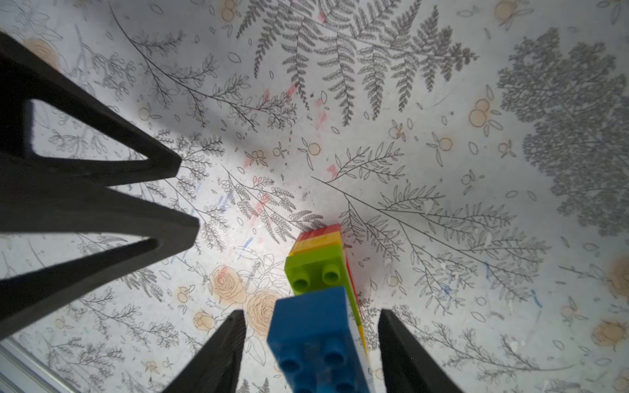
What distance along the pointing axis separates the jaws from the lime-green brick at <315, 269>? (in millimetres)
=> 24 millimetres
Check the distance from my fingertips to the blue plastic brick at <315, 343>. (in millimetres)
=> 16 millimetres
